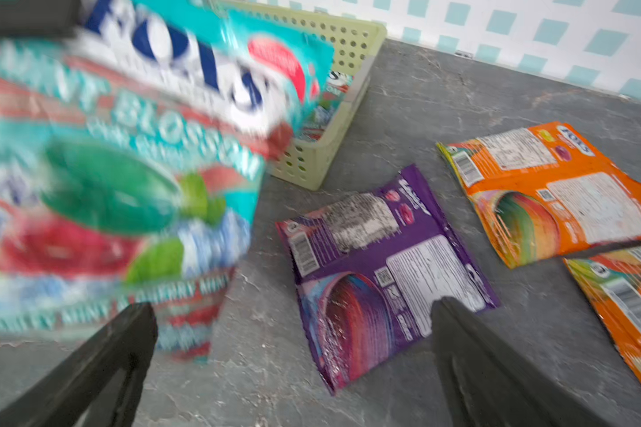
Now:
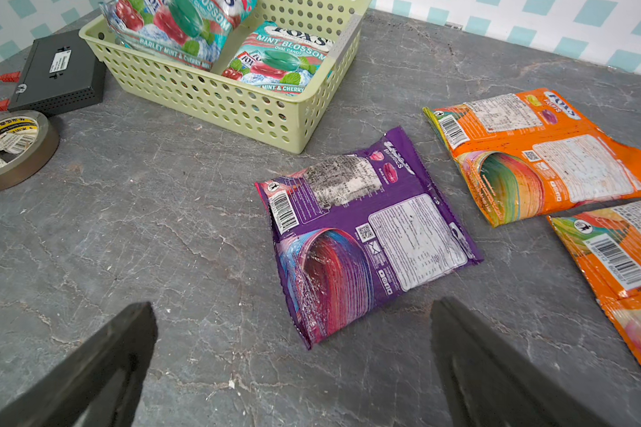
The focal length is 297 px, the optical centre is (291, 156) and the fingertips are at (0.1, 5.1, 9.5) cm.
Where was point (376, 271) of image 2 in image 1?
[396, 317]
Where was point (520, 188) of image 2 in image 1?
[535, 228]
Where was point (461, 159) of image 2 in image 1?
[475, 198]
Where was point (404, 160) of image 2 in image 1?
[419, 199]
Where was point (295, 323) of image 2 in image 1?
[318, 368]
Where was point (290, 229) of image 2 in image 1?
[311, 272]
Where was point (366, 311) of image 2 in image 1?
[387, 357]
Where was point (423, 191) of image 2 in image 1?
[439, 232]
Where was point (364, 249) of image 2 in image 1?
[384, 294]
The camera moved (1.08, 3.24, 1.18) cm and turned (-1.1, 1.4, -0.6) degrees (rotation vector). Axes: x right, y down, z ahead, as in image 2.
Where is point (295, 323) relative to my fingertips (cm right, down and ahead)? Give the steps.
Match in image 1: (318, 368)
Lens distortion: small, but non-square pixels can throw off triangulation
Estimated depth ~ 21.3 cm
Right of the camera ~ 0.3 cm
Down from the camera ~ 11.2 cm
Offset = (right, down, depth) - fingertips = (0.3, 11.2, 21.3) - (0.1, 5.1, 9.5) = (0.2, 6.1, 11.8) cm
Between the fingers? no
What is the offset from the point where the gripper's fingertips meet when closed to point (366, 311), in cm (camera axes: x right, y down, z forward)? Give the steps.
Match in image 1: (387, 357)
Lens distortion: small, but non-square pixels can throw off triangulation
Estimated depth ~ 21.7 cm
Right of the camera ~ 5.5 cm
Down from the camera ~ 10.6 cm
Offset = (right, down, depth) - fingertips = (5.5, 10.6, 21.7) - (0.1, 5.1, 9.5) = (5.4, 5.5, 12.2) cm
Between the fingers? no
